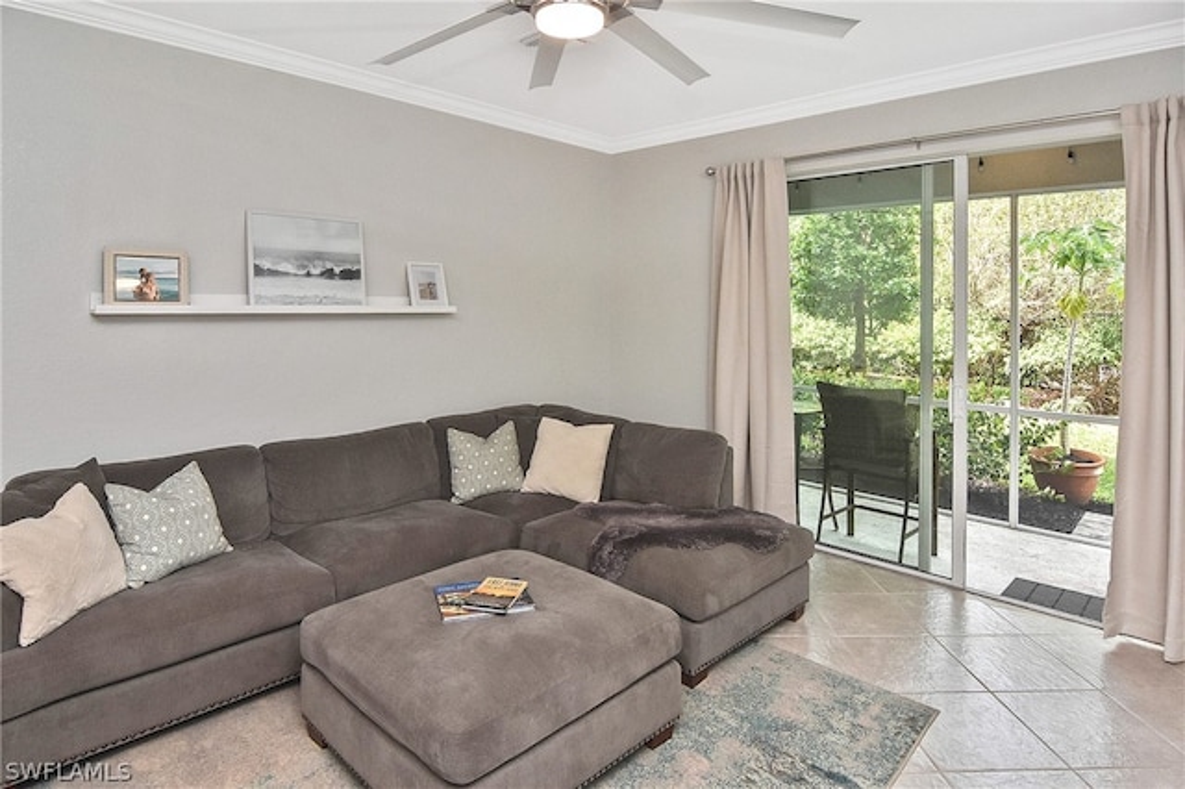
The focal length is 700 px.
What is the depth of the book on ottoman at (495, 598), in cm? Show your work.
Edge pixels: (467, 593), (524, 597)
Actual size ~ 19.3 cm
Size in pixels = sqrt((524 - 467)**2 + (597 - 593)**2) = 57 px
Depth = focal length * actual size / size in pixels = 700 * 19.3 / 57 = 237.0 cm
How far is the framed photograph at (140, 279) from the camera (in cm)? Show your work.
Edge pixels: (102, 276), (188, 276)
Actual size ~ 37.4 cm
Size in pixels = 188 - 102 = 86 px
Depth = focal length * actual size / size in pixels = 700 * 37.4 / 86 = 304.4 cm
